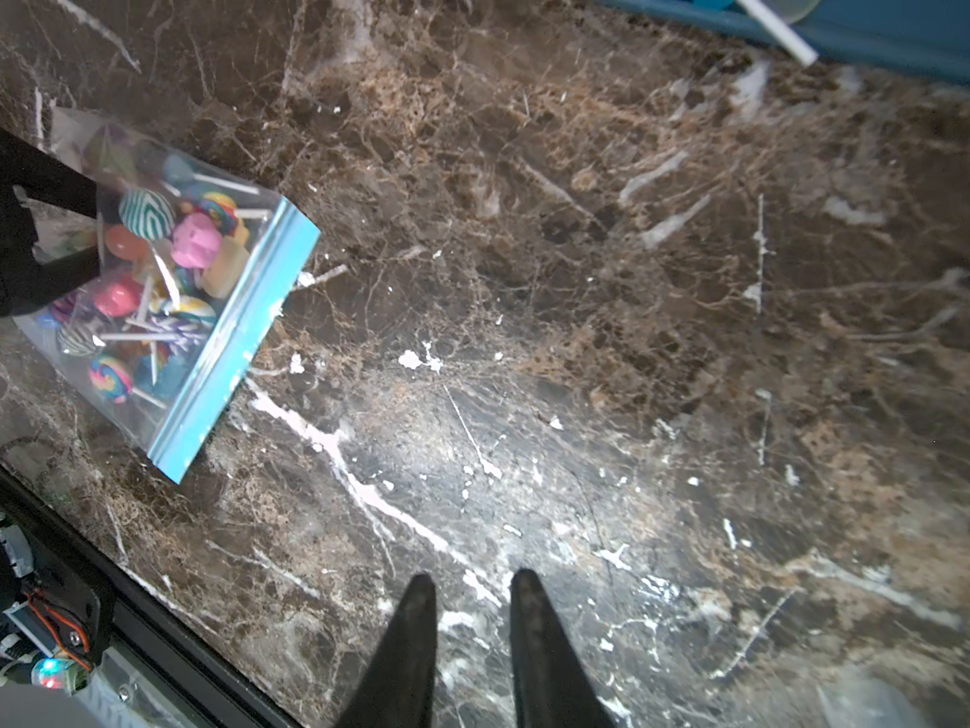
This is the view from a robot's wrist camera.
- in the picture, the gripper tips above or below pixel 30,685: above
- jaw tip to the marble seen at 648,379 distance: 9.3 cm
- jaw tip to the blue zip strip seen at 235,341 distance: 17.9 cm
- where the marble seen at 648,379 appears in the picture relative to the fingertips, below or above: above
